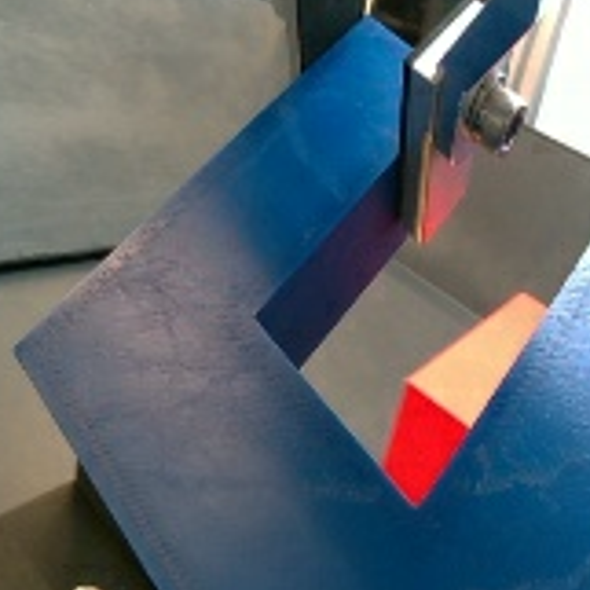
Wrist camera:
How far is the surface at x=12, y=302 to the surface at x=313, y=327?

The distance from the surface at x=12, y=302 to the surface at x=313, y=327 is 0.219 meters.

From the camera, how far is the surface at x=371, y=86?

The camera depth at the surface at x=371, y=86 is 0.197 meters.

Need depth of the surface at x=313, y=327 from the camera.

The surface at x=313, y=327 lies at roughly 0.190 meters from the camera.

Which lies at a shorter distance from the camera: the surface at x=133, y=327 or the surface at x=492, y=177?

From the camera's viewpoint, the closer of the surface at x=133, y=327 and the surface at x=492, y=177 is the surface at x=133, y=327.

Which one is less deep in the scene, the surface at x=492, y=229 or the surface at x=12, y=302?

Of the two, the surface at x=492, y=229 and the surface at x=12, y=302, the one nearest the camera is the surface at x=12, y=302.

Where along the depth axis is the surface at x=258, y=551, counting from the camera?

The surface at x=258, y=551 has a depth from the camera of 0.136 meters.

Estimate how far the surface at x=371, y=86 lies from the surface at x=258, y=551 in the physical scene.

The direct distance between the surface at x=258, y=551 and the surface at x=371, y=86 works out to 0.123 meters.

